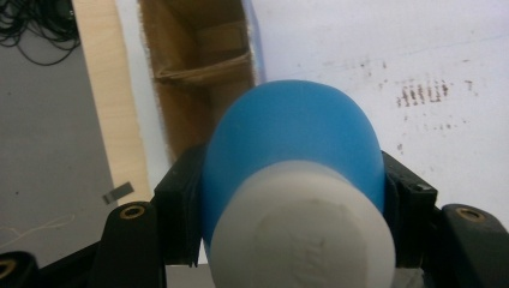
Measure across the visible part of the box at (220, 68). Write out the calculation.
True size ≈ 10.8 cm
Opposite edges: (152, 81), (260, 61)
Apparent size = √((260 - 152)² + (81 - 61)²) = 110 px
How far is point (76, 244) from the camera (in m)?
1.160
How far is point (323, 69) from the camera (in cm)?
39.0
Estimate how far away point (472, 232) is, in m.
0.062
